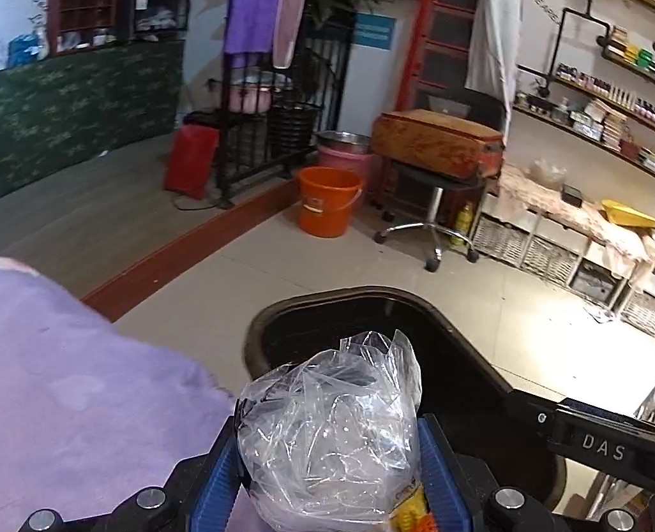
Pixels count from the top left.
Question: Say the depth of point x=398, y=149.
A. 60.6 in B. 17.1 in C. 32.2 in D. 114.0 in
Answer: A. 60.6 in

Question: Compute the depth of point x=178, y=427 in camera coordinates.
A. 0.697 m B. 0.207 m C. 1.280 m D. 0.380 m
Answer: B. 0.207 m

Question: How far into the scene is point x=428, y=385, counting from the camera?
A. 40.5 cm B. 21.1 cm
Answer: A. 40.5 cm

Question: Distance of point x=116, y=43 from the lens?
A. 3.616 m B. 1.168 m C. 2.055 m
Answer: C. 2.055 m

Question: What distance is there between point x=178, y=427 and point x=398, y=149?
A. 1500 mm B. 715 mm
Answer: A. 1500 mm

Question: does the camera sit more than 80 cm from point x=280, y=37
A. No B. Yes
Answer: B. Yes

